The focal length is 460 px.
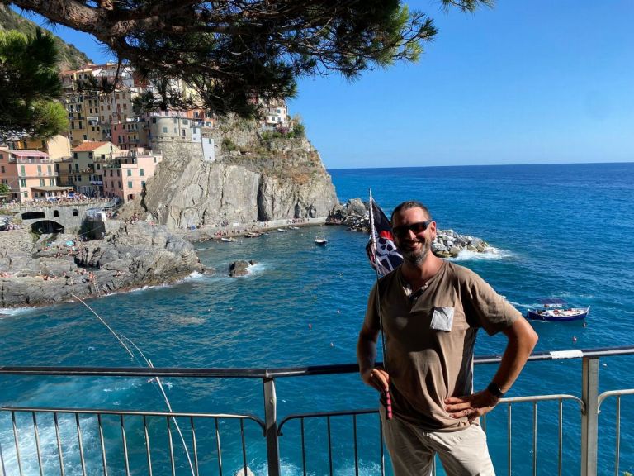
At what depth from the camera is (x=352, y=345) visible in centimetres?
2381

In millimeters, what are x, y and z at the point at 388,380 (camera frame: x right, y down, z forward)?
(420, 837, 2684)

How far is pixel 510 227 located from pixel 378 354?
44.0 meters

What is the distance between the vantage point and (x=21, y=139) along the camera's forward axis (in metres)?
8.19

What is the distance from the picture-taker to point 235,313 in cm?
2900

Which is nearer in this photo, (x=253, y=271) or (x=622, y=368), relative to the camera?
(x=622, y=368)

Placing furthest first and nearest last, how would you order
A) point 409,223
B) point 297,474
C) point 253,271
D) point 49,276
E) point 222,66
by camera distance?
point 253,271 > point 49,276 > point 297,474 > point 222,66 > point 409,223

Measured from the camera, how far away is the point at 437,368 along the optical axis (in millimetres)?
2525

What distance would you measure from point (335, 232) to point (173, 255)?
2561cm

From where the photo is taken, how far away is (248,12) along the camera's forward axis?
18.4ft

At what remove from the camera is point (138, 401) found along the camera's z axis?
18312mm

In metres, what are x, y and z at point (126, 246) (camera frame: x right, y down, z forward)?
(-15.94, 0.73, 38.22)

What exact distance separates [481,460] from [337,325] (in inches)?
964

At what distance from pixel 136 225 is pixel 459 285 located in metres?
43.7

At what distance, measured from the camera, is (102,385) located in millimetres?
19609

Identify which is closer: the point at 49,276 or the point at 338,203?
the point at 49,276

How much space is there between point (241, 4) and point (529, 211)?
78.3 metres

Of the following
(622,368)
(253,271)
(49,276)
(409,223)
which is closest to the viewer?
(409,223)

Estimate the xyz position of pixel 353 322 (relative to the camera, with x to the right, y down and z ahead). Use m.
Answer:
(2.19, 5.04, 27.20)

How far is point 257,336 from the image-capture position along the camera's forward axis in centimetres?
2502

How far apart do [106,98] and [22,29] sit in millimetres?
2892

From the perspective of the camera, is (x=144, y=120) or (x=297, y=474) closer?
(x=297, y=474)

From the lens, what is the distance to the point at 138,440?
15789 mm
